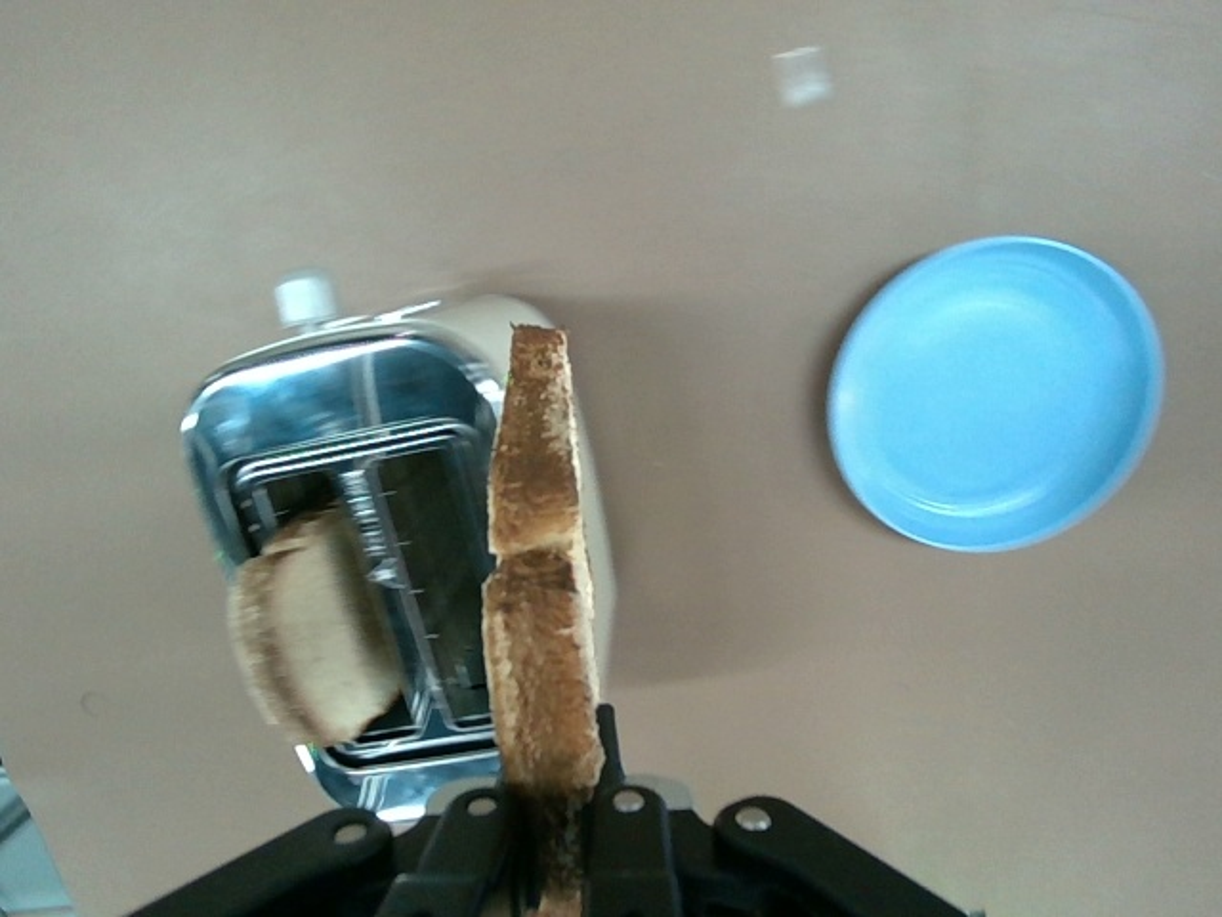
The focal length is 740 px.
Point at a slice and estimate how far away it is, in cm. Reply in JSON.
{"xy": [312, 640], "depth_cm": 31.5}
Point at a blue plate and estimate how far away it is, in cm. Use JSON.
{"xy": [995, 400], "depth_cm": 47.1}
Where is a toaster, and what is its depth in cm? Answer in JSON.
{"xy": [367, 415], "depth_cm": 31.0}
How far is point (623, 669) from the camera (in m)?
0.549
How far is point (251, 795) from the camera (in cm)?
59.5
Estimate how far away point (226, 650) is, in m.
0.554
